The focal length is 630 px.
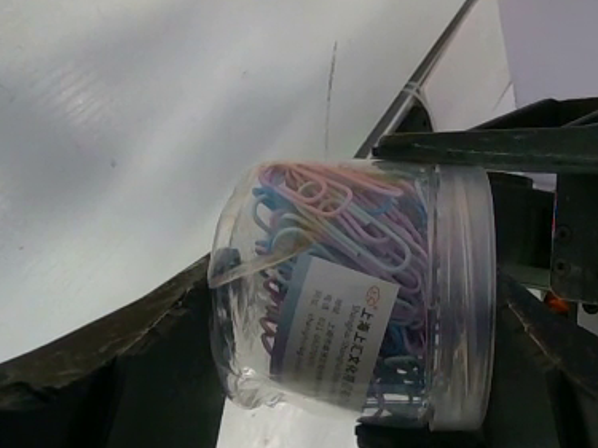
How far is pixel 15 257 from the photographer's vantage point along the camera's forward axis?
28.0 centimetres

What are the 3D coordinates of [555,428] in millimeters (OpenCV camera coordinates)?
(30, 24, 72)

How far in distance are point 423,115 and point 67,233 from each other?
33.8 centimetres

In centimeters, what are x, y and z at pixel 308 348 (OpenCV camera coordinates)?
(0.2, 2.3, 11.7)

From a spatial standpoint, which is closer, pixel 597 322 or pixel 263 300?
pixel 263 300

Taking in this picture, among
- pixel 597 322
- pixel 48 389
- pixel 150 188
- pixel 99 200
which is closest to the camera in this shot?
pixel 48 389

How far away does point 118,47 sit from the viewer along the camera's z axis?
300 mm

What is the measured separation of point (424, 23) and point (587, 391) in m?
0.51

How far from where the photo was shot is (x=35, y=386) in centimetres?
7.4

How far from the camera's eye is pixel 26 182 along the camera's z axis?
0.28 meters

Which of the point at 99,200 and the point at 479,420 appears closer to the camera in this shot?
the point at 479,420

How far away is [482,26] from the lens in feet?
2.01

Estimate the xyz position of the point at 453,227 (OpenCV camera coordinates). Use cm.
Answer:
(3.0, 0.1, 11.9)

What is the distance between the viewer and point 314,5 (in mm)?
408

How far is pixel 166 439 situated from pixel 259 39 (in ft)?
1.00

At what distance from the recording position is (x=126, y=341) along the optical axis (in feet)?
0.31

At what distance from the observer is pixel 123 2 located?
0.30 meters

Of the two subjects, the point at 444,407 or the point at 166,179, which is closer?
the point at 444,407

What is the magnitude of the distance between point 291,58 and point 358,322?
309 mm

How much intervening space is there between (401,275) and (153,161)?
235 millimetres

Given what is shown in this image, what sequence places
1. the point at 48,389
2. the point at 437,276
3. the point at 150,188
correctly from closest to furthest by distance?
the point at 48,389
the point at 437,276
the point at 150,188

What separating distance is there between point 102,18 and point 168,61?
4.1cm

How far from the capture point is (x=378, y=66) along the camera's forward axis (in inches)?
19.05
